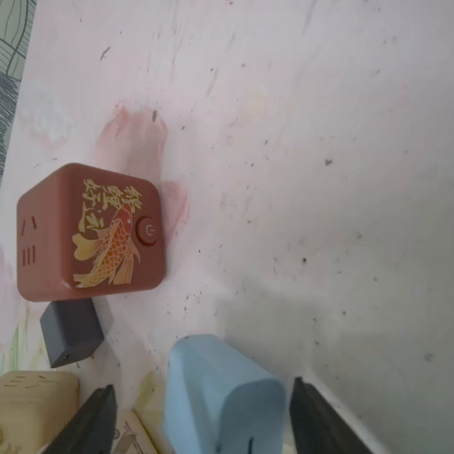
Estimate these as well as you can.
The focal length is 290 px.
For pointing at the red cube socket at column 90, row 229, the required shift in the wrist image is up.
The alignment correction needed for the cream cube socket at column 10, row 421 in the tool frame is 4.2 inches to the left and 2.8 inches down.
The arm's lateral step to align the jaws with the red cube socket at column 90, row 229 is 2.0 inches to the left.
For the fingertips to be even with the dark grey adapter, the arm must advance 3.0 inches.
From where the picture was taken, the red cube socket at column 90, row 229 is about 5.1 inches away.
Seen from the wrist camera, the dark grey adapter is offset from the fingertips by 3.3 inches to the left.
